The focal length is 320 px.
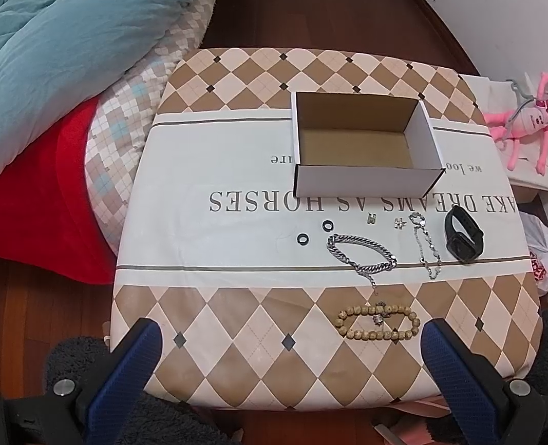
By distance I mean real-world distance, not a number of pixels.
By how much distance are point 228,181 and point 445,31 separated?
5.262 ft

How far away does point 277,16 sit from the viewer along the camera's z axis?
1.351 meters

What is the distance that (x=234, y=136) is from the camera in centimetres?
44.2

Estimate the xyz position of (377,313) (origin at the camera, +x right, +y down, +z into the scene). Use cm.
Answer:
(11.4, 10.1, 32.8)

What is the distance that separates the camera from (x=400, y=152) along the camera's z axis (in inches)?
16.79

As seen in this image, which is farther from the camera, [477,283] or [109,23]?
[109,23]

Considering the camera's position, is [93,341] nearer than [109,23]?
Yes

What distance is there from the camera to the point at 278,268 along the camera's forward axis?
0.360 meters

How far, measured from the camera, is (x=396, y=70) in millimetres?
511

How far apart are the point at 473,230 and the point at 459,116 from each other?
23.1cm

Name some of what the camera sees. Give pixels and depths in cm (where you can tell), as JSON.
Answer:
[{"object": "black watch band", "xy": [465, 234]}, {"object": "thin silver chain", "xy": [426, 245]}, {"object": "empty white cardboard box", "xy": [364, 147], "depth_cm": 43.0}, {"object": "thick silver chain bracelet", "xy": [362, 252]}, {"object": "wooden bead bracelet", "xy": [377, 322]}, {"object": "blue duvet", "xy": [46, 34]}]

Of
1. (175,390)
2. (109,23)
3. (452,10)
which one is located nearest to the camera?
(175,390)

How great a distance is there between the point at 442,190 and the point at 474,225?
0.070m

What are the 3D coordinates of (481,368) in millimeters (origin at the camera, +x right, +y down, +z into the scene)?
(60, 42, 70)

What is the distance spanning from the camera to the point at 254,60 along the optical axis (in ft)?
1.694

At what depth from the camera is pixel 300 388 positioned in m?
0.302

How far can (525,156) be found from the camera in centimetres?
74.5

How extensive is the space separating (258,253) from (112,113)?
1.039 feet
